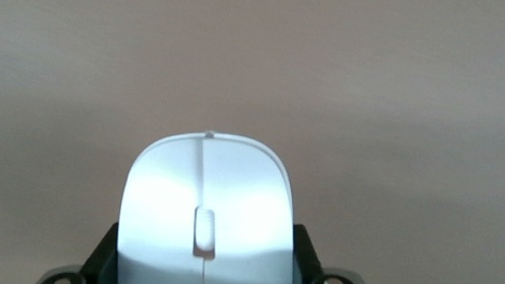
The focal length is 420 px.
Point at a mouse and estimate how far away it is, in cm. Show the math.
Pixel: (206, 241)
Endpoints: (117, 243), (292, 243)
Size in the image = 292 - 117 = 175 px
Actual size: about 5.5 cm
Distance = focal length * actual size / size in the image = 420 * 5.5 / 175 = 13.2 cm
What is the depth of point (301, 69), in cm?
31.1
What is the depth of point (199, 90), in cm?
30.5
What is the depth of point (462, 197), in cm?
32.4
